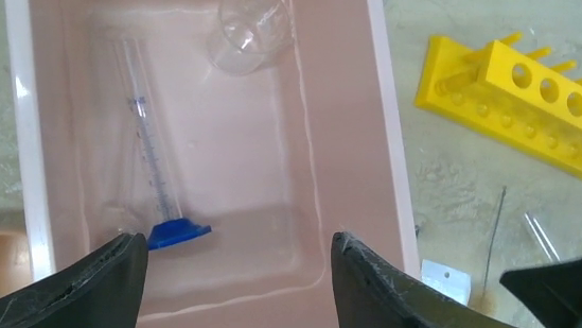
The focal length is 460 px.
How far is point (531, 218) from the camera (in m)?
0.487
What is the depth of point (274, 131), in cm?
40.5
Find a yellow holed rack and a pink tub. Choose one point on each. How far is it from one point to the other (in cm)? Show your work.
Yellow holed rack: pixel (490, 87), depth ≈ 38.0 cm
Pink tub: pixel (281, 135), depth ≈ 40.6 cm
Difference in the image plane ≈ 17.8 cm
Depth difference = 40.6 - 38.0 = 2.6 cm
Total distance = sqrt(difference in the image plane^2 + depth difference^2) = sqrt(17.8^2 + 2.6^2) = 18.0 cm
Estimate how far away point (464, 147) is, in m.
0.470
